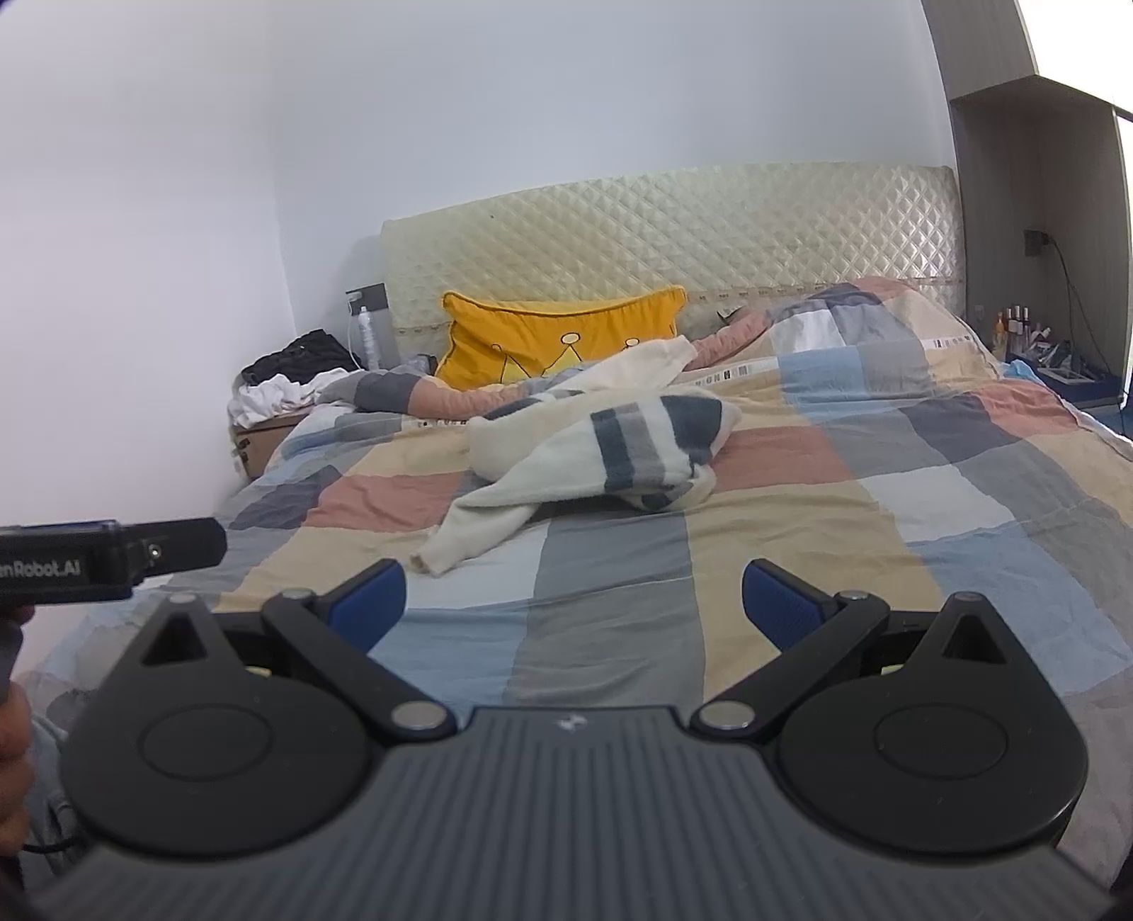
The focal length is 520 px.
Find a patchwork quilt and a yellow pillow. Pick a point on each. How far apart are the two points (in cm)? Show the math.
Patchwork quilt: pixel (886, 462), depth ~ 64.5 cm
Yellow pillow: pixel (509, 340), depth ~ 135.0 cm
Gap across the image ~ 68.2 cm
Depth gap = 135.0 - 64.5 = 70.5 cm
Straight-line distance = sqrt(gap across the image**2 + depth gap**2) = sqrt(68.2**2 + 70.5**2) = 98.1 cm
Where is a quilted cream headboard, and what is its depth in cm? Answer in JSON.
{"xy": [729, 234], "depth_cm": 135.9}
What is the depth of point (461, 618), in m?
0.49
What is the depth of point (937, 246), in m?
1.26
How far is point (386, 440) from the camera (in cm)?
104.8
